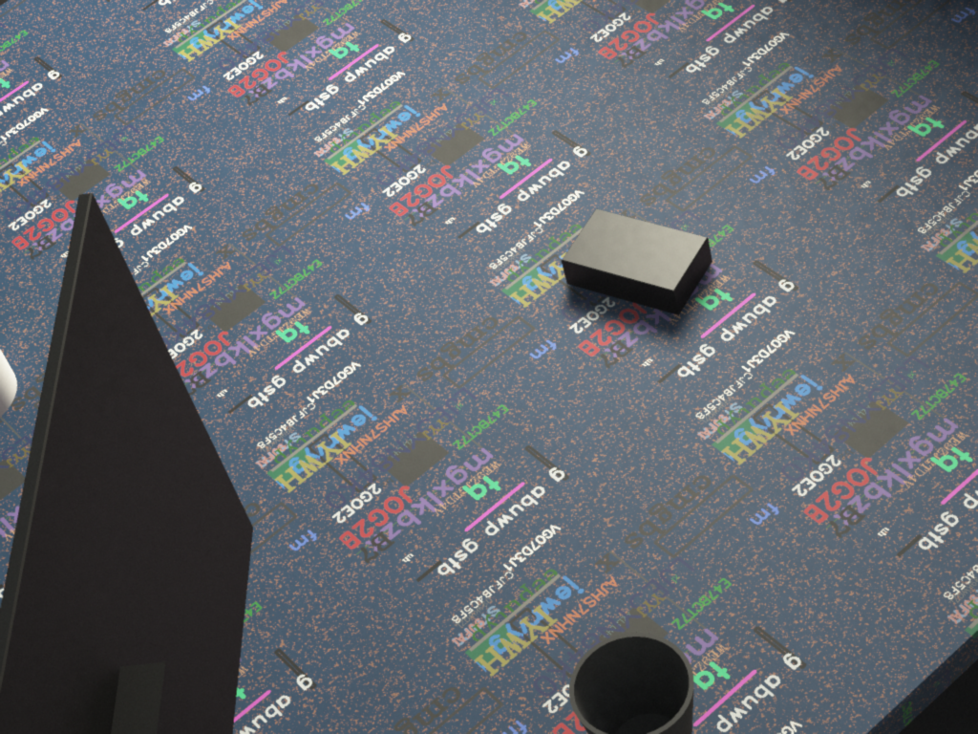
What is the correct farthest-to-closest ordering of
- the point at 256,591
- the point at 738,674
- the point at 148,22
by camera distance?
1. the point at 148,22
2. the point at 256,591
3. the point at 738,674

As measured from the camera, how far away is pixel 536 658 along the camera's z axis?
1416 mm

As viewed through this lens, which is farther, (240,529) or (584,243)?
(584,243)

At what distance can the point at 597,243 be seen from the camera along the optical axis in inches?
63.55

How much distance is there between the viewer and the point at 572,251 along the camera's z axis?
1.614m

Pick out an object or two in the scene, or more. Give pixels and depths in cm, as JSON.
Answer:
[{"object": "box", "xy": [637, 261], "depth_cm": 159.4}]

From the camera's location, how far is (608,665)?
1.332 m

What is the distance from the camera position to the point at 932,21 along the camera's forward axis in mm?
1740

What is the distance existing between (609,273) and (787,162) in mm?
186

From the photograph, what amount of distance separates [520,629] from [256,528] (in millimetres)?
223

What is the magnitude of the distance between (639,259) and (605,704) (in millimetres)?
387

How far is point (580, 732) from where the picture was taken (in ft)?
4.502

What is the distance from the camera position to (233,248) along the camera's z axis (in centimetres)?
173.3

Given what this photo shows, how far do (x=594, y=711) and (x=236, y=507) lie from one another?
0.875 ft

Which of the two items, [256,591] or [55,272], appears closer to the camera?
[256,591]

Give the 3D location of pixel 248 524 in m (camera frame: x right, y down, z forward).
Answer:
(-0.159, 0.104, 1.410)

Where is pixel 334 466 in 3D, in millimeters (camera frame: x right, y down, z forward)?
(-113, 73, 1560)

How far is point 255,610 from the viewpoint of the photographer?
1489 mm
